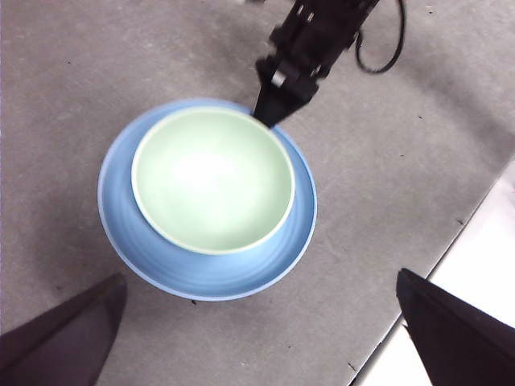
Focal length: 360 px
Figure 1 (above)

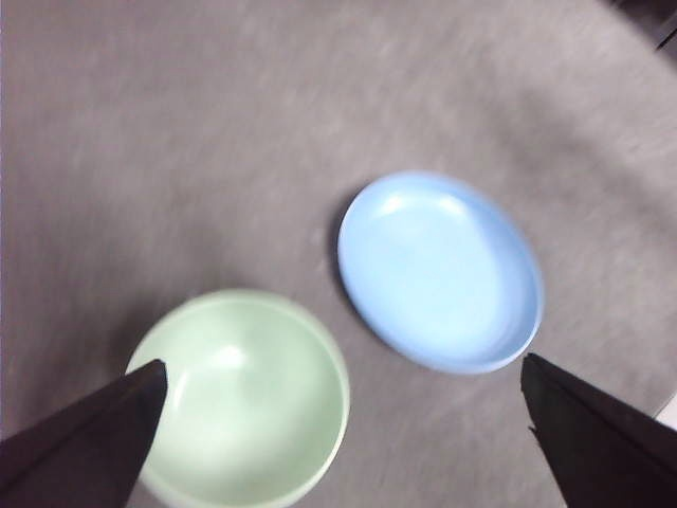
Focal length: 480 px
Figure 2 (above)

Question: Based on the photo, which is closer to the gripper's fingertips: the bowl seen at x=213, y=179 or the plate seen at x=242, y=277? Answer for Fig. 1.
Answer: The plate.

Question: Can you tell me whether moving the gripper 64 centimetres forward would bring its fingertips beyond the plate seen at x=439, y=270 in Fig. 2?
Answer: Yes.

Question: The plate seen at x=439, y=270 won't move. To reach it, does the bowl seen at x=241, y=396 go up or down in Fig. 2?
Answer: Up.

